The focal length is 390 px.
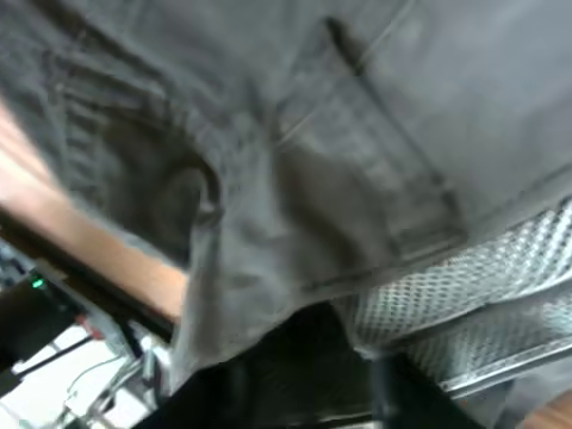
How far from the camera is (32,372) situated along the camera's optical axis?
0.336 m

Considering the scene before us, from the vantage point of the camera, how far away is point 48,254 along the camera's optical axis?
387 mm

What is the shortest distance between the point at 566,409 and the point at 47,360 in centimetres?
38.0

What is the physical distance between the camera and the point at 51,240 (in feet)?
1.247

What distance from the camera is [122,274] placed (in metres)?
0.320

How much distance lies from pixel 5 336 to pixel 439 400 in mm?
376

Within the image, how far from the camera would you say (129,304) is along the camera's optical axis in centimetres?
33.9

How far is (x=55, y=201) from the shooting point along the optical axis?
31.3cm

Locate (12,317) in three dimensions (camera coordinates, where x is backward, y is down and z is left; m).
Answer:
(-0.337, 0.086, 0.229)

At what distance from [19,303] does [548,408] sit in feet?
1.272

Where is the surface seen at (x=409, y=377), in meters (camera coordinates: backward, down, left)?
(-0.068, 0.029, -0.022)

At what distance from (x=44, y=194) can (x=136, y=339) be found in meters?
0.137

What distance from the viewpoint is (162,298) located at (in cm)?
29.6

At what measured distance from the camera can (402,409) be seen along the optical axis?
6.6 cm

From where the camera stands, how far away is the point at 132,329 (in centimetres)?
32.5

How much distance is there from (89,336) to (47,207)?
12.6cm

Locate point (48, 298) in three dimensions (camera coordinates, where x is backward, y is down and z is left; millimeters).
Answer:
(-352, 74, 209)
